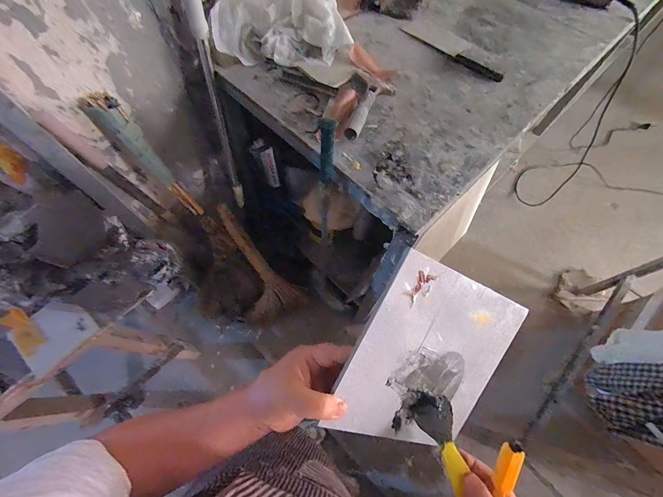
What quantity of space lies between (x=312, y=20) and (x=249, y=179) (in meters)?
0.431

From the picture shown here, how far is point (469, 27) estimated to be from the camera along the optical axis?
0.715 metres

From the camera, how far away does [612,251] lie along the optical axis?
1263 millimetres

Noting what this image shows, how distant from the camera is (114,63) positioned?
0.562 metres

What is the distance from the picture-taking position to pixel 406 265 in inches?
10.91

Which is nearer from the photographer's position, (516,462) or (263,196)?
(516,462)

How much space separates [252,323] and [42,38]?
984 millimetres

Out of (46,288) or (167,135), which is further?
(167,135)

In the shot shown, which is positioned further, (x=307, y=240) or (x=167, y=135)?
(x=307, y=240)

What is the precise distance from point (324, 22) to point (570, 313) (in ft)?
4.308

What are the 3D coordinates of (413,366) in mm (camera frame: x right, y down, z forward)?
(89, 128, 314)

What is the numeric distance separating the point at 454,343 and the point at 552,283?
4.004ft

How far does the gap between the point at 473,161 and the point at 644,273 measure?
89.2 cm

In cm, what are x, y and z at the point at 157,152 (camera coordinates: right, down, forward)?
(-43.1, -23.9, 71.9)

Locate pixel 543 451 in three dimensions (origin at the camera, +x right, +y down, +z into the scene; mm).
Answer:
(595, 572, 815)

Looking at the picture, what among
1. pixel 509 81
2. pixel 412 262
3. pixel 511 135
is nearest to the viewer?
pixel 412 262

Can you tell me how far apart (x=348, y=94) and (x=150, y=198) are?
593 mm

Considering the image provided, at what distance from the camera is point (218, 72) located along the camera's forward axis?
0.634 metres

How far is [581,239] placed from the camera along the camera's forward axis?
4.288ft

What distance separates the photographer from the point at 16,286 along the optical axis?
566 mm

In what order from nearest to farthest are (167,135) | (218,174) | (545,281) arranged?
(167,135) → (218,174) → (545,281)

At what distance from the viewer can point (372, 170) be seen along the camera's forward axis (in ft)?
1.718

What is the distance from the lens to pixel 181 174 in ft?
2.680
